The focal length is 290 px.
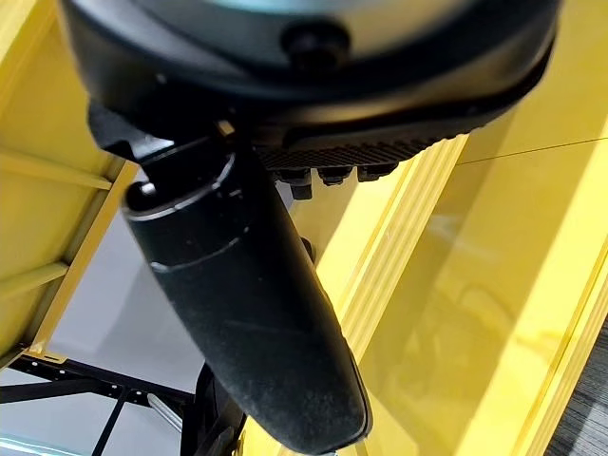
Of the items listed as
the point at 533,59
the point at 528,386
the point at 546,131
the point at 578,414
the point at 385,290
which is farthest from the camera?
the point at 546,131

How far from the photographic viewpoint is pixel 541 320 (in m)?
0.44

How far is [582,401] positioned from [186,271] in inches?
28.22

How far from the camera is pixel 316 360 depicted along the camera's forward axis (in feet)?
0.26

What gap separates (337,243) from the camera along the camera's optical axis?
0.40 meters

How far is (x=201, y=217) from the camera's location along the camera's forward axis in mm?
62

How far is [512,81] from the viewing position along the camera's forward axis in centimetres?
6.3

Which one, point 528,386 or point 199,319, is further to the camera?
point 528,386

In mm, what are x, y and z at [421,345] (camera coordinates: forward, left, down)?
(608, -254, 229)

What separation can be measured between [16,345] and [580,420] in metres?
1.06

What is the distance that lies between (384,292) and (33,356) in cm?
72.9

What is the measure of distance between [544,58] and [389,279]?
285mm

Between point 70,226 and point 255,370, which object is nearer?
point 255,370

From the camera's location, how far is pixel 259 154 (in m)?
0.07

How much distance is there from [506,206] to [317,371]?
25.42 inches

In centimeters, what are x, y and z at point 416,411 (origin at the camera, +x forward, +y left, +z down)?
(55.7, -22.4, 34.0)

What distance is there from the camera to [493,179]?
2.057 feet

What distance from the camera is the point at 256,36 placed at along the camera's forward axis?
4.7 centimetres

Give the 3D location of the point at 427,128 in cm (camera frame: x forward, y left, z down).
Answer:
(6.8, -3.0, -2.6)

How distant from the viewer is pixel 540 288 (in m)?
0.46

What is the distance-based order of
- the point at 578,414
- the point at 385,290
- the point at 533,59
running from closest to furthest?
the point at 533,59 < the point at 385,290 < the point at 578,414

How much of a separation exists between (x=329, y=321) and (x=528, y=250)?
22.68 inches
